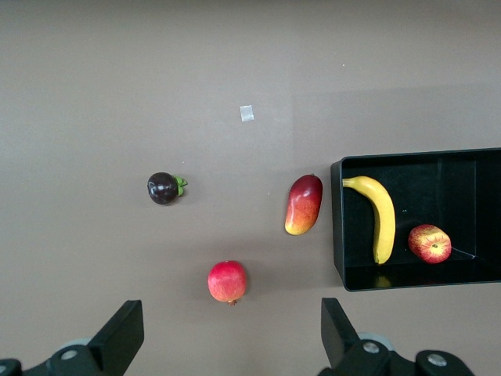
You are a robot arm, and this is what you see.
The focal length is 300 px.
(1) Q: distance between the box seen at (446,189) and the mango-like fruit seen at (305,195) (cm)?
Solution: 30.9cm.
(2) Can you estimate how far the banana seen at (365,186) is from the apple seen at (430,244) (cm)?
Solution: 16.3cm.
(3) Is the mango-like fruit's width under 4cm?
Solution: No.
